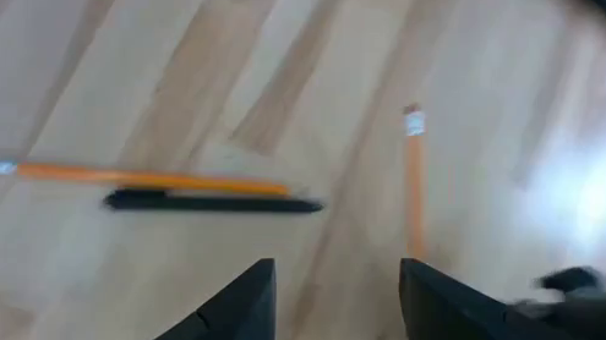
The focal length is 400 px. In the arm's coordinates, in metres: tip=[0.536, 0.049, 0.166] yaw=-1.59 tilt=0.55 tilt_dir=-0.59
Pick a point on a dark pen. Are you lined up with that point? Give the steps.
Dark pen: pixel (212, 203)
Spot straight below the gripper: (244, 257)
Offset right in the image ≈ -0.023 m
Offset up in the image ≈ 0.036 m
Image right, in the arm's axes = (cos(yaw), sin(yaw)) = (cos(-1.59), sin(-1.59)) = (-0.019, -1.000)
Image up, in the arm's axes = (-sin(yaw), cos(yaw)) = (1.000, -0.019)
Move = offset right × image right + offset up × image up = -0.023 × (-0.019, -1.000) + 0.036 × (1.000, -0.019) = (0.036, 0.022) m
Target = tip + move = (0.536, 0.049) + (0.036, 0.022) = (0.572, 0.071) m
Length of the move = √(0.036² + 0.022²) = 0.042 m
Lined up (within 0.02 m)? 0.042 ≥ 0.02, so no
